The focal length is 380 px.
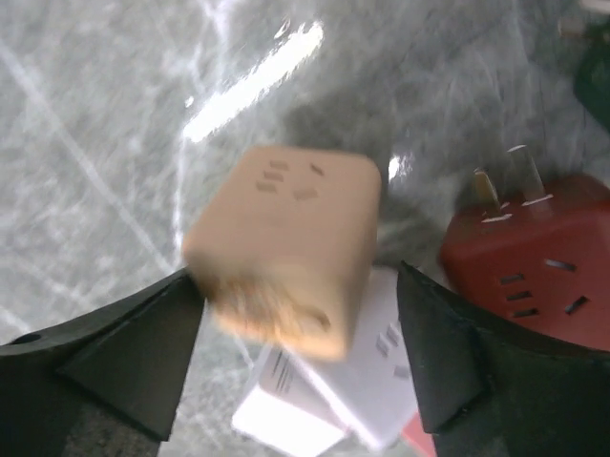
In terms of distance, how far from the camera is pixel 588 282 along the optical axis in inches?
4.61

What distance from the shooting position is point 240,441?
1.327ft

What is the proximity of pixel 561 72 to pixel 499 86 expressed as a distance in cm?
2.0

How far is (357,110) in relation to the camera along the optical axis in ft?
0.52

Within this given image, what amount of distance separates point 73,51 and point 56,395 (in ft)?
0.57

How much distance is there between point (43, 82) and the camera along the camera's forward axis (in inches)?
7.65

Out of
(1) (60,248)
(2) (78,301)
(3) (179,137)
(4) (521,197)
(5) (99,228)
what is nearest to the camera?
(4) (521,197)

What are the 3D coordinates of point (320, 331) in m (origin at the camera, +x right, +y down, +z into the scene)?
(0.005, 0.034, 0.122)

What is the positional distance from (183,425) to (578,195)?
0.44 meters

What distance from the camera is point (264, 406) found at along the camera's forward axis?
20.9 cm

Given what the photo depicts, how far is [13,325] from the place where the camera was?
1.264 feet

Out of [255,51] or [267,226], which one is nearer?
[267,226]

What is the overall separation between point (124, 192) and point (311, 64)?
0.14 metres

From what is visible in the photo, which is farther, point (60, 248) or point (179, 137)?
point (60, 248)

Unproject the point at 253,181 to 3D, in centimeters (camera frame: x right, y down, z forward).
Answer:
(-1.9, -1.7, 13.8)

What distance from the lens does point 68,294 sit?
316 millimetres

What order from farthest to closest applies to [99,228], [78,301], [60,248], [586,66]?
[78,301], [60,248], [99,228], [586,66]

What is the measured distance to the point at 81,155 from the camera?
0.713 feet

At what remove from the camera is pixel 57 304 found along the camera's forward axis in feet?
1.09

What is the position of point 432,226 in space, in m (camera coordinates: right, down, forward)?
(0.062, -0.001, 0.181)

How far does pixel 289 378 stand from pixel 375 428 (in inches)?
2.53

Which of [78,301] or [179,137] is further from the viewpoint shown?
[78,301]

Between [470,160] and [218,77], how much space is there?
116 mm
